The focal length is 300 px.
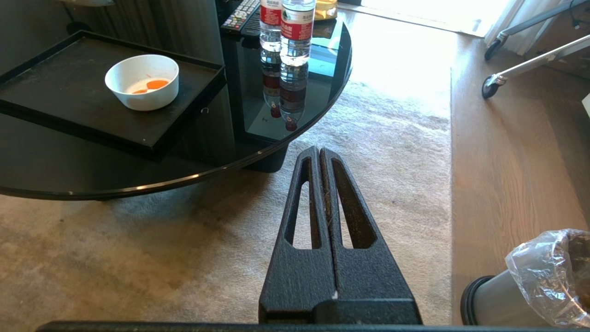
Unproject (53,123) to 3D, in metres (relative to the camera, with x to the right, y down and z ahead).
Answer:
(-0.403, -0.073, 0.485)

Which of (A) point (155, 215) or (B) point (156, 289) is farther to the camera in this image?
(A) point (155, 215)

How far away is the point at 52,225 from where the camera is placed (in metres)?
0.831

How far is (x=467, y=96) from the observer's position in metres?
1.358

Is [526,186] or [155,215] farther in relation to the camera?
[526,186]

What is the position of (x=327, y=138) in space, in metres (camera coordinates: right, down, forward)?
(0.118, -0.110, 1.119)

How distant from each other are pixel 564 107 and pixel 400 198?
3.426 feet

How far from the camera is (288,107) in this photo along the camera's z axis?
55.0 centimetres

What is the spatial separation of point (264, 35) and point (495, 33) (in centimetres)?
159.7

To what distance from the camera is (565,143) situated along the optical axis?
1.201 metres

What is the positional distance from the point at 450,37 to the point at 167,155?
1763 mm

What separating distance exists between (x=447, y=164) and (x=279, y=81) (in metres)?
0.776

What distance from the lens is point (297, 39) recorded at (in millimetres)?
580

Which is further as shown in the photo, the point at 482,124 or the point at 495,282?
the point at 482,124

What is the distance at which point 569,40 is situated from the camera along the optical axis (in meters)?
1.477

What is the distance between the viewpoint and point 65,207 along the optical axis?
0.868 meters

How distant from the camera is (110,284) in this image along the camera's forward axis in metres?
0.742
